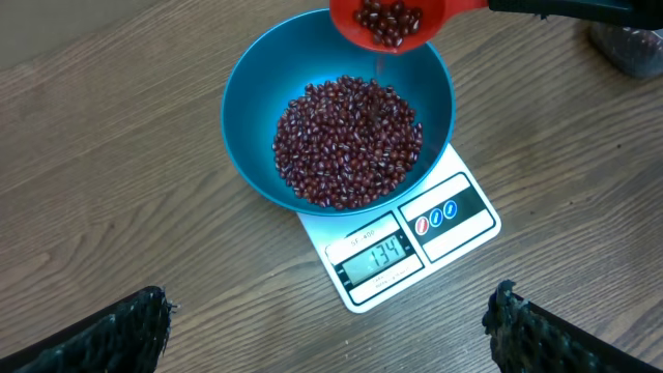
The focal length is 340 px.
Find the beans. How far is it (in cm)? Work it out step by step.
Position in the image: (347, 140)
Opposite edges: (293, 191), (397, 94)
Size in pixels = √((397 − 293)² + (191 − 94)²) = 142 px
Real size ≈ 12.3 cm
Depth = focal length × real size / size in pixels = 340 × 12.3 / 142 = 29.5 cm
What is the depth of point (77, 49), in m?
0.42
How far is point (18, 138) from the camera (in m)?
0.38
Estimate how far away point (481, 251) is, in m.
0.30
